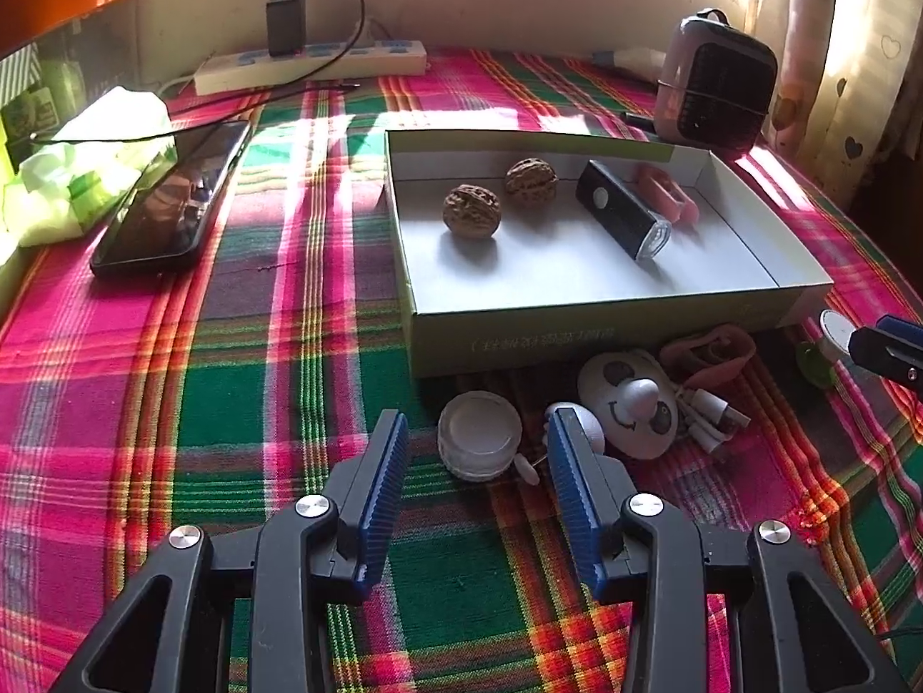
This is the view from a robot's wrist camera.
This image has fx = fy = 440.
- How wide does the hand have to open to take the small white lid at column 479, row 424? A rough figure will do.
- approximately 0.03 m
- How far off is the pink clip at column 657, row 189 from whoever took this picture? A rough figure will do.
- approximately 0.27 m
